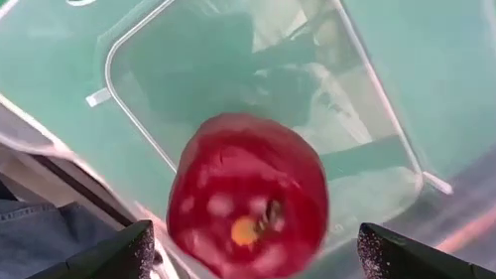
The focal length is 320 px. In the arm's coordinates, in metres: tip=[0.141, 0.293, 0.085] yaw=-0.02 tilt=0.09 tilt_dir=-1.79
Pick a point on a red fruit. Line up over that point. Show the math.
Red fruit: at (247, 197)
Where the gripper would land: (259, 232)
Gap right in the image ≈ -0.004 m
Gap up in the image ≈ 0.013 m
Image right, in the arm's axes = (cos(yaw), sin(yaw)) = (cos(-0.02), sin(-0.02)) = (1.000, -0.020)
Image up, in the arm's axes = (-sin(yaw), cos(yaw)) = (0.020, 1.000)
Move = gap right × image right + gap up × image up = -0.004 × (1.000, -0.020) + 0.013 × (0.020, 1.000) = (-0.004, 0.013) m
New position = tip + move = (0.141, 0.293) + (-0.004, 0.013) = (0.137, 0.306) m
Distance to move = √((-0.004)² + 0.013²) = 0.014 m
Lined up already (within 0.02 m)? 0.014 < 0.02, so yes
